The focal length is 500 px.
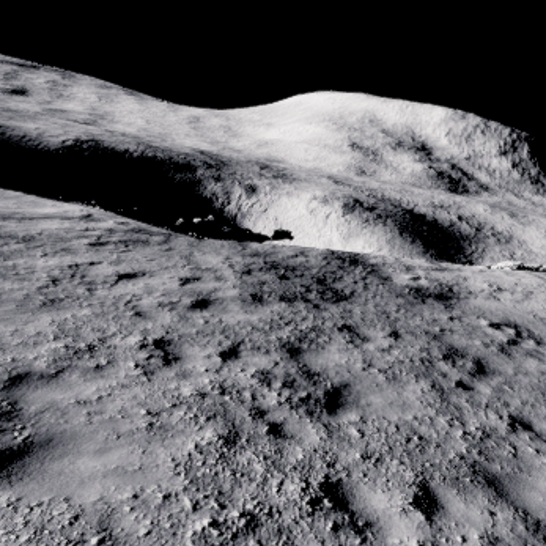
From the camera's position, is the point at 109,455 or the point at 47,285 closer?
the point at 109,455

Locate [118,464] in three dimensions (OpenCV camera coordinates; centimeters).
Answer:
(-149, 190, 495)

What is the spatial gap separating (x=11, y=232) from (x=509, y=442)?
1189 centimetres

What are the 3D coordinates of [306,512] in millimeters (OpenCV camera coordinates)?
(312, 2331, 4590)

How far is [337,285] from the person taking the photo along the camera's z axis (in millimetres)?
14108

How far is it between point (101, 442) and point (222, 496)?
4.77ft

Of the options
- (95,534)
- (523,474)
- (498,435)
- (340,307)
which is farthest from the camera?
(340,307)

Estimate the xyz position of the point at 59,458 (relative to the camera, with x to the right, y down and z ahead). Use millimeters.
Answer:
(-2019, 1806, 4932)

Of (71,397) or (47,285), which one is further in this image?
(47,285)

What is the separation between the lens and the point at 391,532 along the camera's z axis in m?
4.41

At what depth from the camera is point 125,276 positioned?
1136 cm

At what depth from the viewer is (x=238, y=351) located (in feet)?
27.4

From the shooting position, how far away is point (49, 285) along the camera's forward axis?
9954mm

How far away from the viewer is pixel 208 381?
7.12 meters

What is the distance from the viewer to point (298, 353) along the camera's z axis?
28.5 feet

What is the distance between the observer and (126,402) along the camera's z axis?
20.5 ft

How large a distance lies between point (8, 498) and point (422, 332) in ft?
29.3

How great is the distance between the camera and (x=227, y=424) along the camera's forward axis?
6.07 meters

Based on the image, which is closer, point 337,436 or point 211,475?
point 211,475

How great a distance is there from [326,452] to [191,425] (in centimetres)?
163

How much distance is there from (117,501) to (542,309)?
1615 centimetres

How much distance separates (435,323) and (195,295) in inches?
228

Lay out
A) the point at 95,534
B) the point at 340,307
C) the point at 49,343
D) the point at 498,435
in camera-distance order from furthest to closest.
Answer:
the point at 340,307 > the point at 49,343 > the point at 498,435 > the point at 95,534
